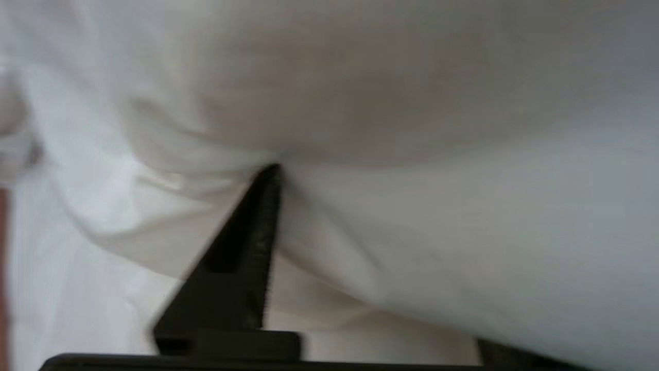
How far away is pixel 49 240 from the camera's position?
11.38 inches

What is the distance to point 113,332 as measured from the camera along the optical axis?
0.669 ft

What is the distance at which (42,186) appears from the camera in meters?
0.339

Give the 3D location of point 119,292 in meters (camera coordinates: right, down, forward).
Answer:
(-0.135, 0.065, 0.213)

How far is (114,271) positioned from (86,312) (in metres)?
0.033

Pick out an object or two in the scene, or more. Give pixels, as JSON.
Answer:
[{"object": "duvet", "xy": [412, 216]}]

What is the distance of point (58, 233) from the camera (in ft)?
0.928

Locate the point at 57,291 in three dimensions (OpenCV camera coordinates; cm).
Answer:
(-20.6, 7.6, 25.1)

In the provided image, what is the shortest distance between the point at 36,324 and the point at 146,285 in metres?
0.129

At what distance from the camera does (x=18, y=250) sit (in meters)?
0.323

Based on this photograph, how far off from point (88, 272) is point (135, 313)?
0.064 meters

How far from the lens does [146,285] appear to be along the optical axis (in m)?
0.203

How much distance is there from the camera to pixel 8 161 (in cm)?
35.7

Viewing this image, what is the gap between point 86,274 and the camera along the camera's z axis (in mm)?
236
